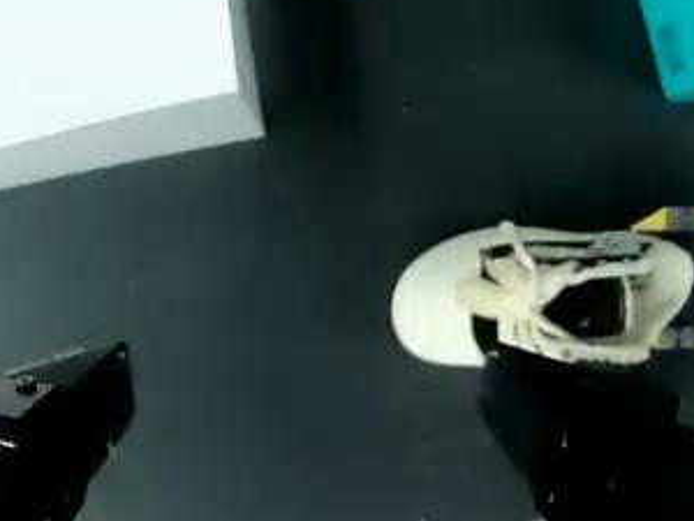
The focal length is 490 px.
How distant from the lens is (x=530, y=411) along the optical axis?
0.281 ft

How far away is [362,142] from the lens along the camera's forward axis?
366 millimetres

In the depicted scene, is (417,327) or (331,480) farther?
(331,480)

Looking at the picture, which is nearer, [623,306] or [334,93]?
[623,306]

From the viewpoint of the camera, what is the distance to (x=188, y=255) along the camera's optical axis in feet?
1.19

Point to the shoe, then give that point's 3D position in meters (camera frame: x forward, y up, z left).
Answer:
[549,299], at (0.306, -0.029, -0.134)

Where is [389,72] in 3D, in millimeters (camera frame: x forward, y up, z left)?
(363, 145, -35)

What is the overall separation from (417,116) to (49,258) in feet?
1.06

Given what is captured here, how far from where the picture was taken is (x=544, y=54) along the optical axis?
372 mm

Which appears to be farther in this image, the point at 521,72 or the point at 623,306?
the point at 521,72

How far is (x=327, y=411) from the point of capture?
15.17 inches

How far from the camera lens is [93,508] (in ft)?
1.25

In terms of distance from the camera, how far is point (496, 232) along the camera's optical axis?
1.152ft

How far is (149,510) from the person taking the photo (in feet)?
1.26

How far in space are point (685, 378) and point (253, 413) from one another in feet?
1.42

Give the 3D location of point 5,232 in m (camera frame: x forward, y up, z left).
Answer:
(0.347, 0.013, 0.292)

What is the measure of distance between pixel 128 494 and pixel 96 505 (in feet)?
0.14

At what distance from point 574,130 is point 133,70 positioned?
1.231 ft
